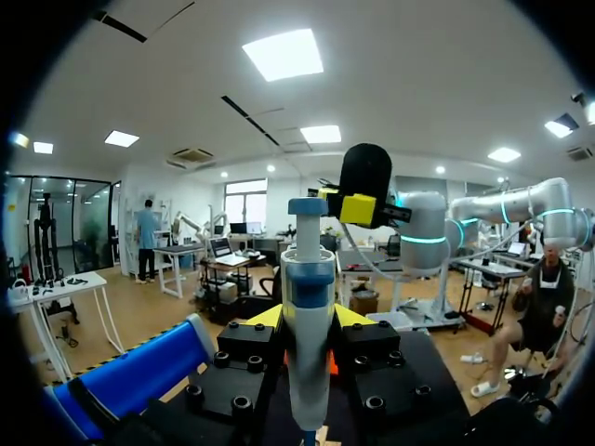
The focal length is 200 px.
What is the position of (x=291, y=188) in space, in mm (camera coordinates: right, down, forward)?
(-462, -1265, 5528)

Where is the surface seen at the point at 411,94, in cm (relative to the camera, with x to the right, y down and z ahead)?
(117.6, -157.2, 160.0)

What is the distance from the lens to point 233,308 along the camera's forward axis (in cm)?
231.8

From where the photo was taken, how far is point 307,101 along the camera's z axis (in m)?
2.026

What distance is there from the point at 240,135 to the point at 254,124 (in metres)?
0.457

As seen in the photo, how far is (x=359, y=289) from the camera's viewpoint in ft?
8.400

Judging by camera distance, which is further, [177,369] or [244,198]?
[244,198]

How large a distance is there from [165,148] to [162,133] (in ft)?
2.179

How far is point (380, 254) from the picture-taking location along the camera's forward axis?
2543 millimetres

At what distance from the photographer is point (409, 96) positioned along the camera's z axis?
1645 millimetres

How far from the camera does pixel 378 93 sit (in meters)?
1.721

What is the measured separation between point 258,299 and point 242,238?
4398mm

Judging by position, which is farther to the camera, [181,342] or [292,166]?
[292,166]

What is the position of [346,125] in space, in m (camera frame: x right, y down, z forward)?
(0.587, -1.623, 2.652)

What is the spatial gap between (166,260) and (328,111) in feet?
15.504

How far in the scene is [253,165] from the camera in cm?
441.1

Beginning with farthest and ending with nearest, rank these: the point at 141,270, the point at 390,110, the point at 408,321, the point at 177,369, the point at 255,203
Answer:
the point at 255,203
the point at 141,270
the point at 390,110
the point at 408,321
the point at 177,369

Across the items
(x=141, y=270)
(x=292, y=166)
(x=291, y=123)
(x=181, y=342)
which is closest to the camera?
(x=181, y=342)

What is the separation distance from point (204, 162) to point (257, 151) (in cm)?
140.1

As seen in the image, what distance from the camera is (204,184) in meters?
5.454

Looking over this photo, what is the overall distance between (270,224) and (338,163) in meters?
2.676

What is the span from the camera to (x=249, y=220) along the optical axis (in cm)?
585.1

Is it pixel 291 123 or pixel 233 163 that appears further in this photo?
pixel 233 163
